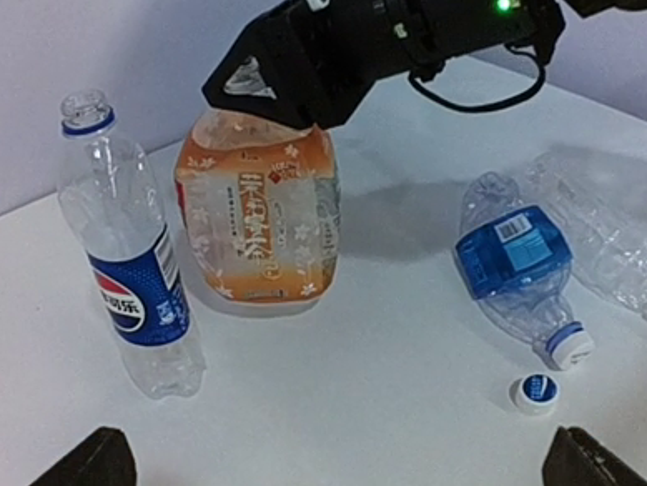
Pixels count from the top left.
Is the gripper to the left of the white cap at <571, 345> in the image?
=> Yep
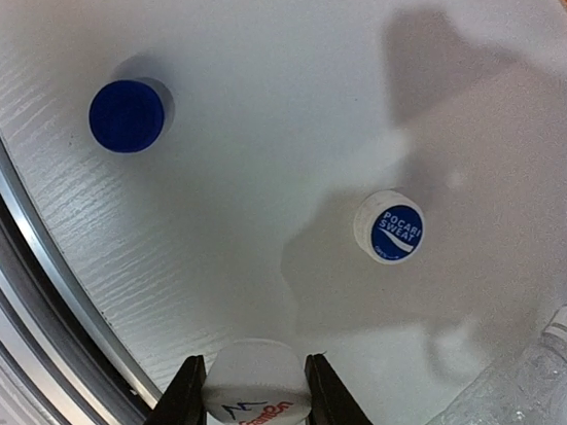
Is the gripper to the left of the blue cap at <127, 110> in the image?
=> Nope
